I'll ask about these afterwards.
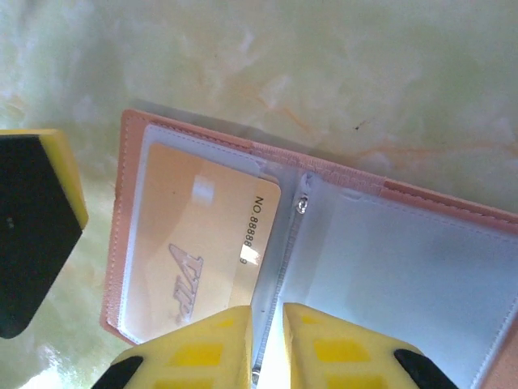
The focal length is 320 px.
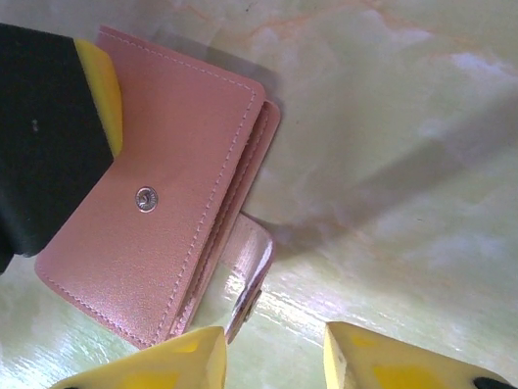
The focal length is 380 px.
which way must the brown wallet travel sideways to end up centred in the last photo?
right
